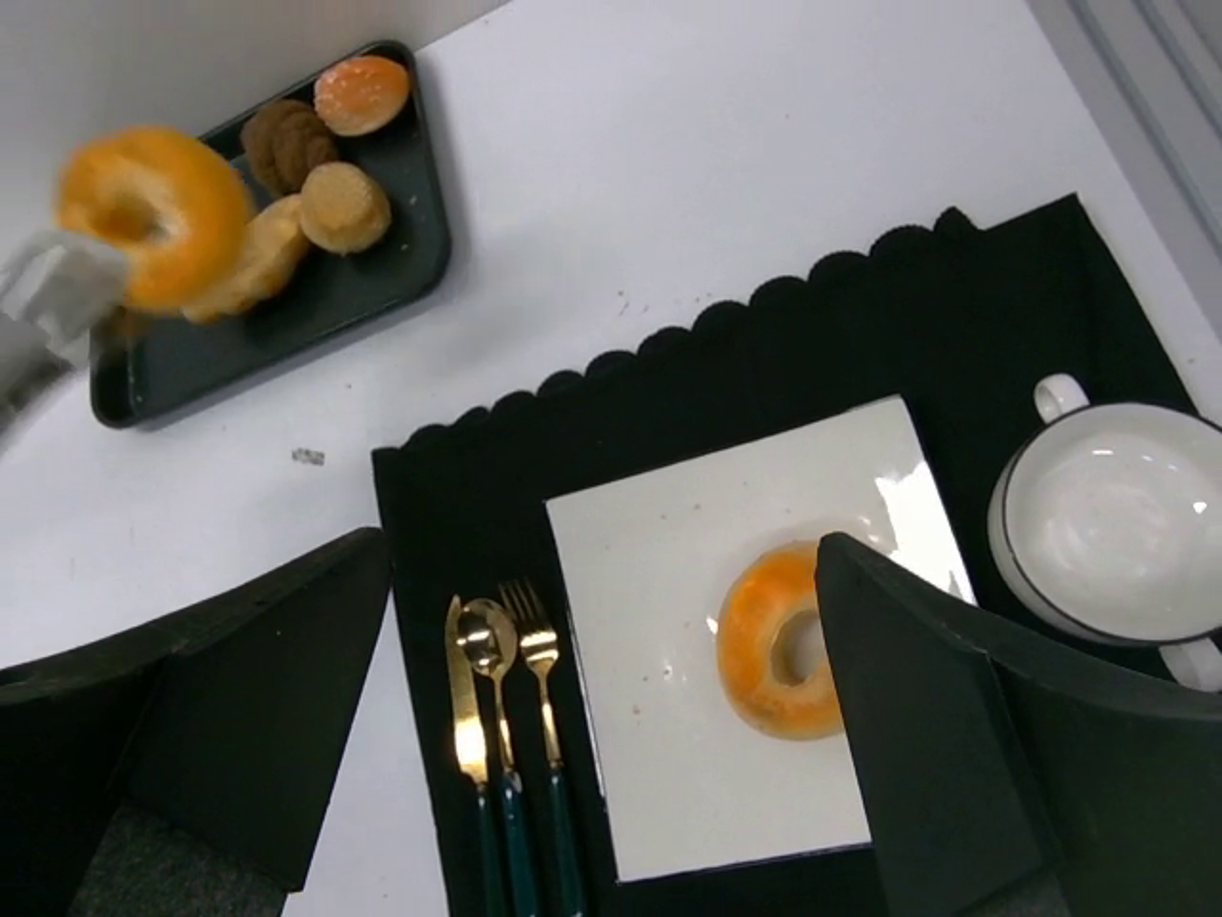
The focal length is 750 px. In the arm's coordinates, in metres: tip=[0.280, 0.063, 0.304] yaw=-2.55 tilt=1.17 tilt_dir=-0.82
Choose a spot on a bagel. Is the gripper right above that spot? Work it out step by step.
Bagel: at (770, 600)
Where the gripper would land: (792, 615)
Error right in the image: about -0.009 m
Error up in the image: about 0.008 m
Image right, in the arm's axes = (cos(yaw), sin(yaw)) = (cos(-2.55), sin(-2.55)) = (-0.830, -0.558)
Image up, in the arm's axes = (-sin(yaw), cos(yaw)) = (0.558, -0.830)
Move = error right * image right + error up * image up = -0.009 * (-0.830, -0.558) + 0.008 * (0.558, -0.830) = (0.012, -0.002) m
Goal = tip + move = (0.280, 0.063) + (0.012, -0.002) = (0.292, 0.061) m
Distance to move = sqrt(0.012^2 + (-0.002)^2) = 0.012 m
Lined up (within 0.02 m)? 0.012 < 0.02, so yes
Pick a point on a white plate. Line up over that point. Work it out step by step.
White plate: at (701, 791)
Where the gripper would land: (792, 615)
Error right in the image: about -0.056 m
Error up in the image: about -0.088 m
Image right, in the arm's axes = (cos(yaw), sin(yaw)) = (cos(-2.55), sin(-2.55)) = (-0.830, -0.558)
Image up, in the arm's axes = (-sin(yaw), cos(yaw)) = (0.558, -0.830)
Move = error right * image right + error up * image up = -0.056 * (-0.830, -0.558) + (-0.088) * (0.558, -0.830) = (-0.003, 0.104) m
Goal = tip + move = (0.280, 0.063) + (-0.003, 0.104) = (0.277, 0.167) m
Distance to move = sqrt((-0.003)^2 + 0.104^2) = 0.104 m
Lined up before the move (within 0.02 m)? 0.104 >= 0.02, so no
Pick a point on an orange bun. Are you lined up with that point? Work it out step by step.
Orange bun: at (149, 191)
Where the gripper would land: (792, 615)
Error right in the image: about -0.250 m
Error up in the image: about 0.181 m
Image right, in the arm's axes = (cos(yaw), sin(yaw)) = (cos(-2.55), sin(-2.55)) = (-0.830, -0.558)
Image up, in the arm's axes = (-sin(yaw), cos(yaw)) = (0.558, -0.830)
Move = error right * image right + error up * image up = -0.250 * (-0.830, -0.558) + 0.181 * (0.558, -0.830) = (0.308, -0.011) m
Goal = tip + move = (0.280, 0.063) + (0.308, -0.011) = (0.588, 0.052) m
Distance to move = sqrt(0.308^2 + (-0.011)^2) = 0.308 m
Lined up (within 0.02 m)? 0.308 >= 0.02, so no
